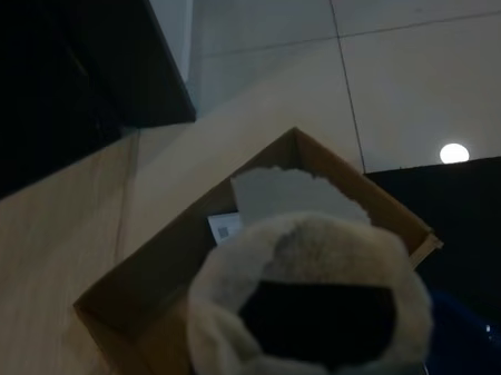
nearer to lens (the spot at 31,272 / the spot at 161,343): the spot at 161,343
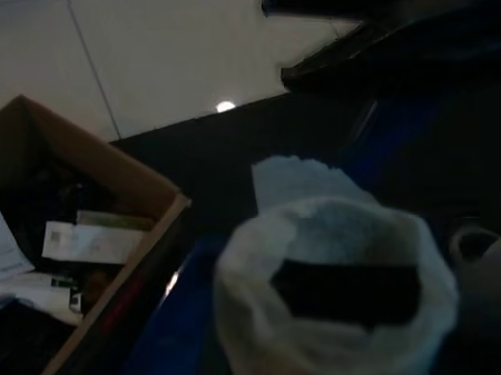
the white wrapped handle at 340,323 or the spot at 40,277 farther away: the spot at 40,277
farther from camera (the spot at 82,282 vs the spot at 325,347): the spot at 82,282
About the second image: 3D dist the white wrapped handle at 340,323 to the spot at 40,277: 0.556 m
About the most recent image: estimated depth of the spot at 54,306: 0.530 m
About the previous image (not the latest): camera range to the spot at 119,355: 0.579 m
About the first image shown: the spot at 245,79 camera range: 0.959 m
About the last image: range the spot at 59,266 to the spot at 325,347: 0.574 m
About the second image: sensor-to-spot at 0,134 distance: 0.575 m
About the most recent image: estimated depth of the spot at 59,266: 0.578 m
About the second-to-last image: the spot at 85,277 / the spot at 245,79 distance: 0.508 m
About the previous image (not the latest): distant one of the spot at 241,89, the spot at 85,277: the spot at 241,89
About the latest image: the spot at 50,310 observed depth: 0.527 m
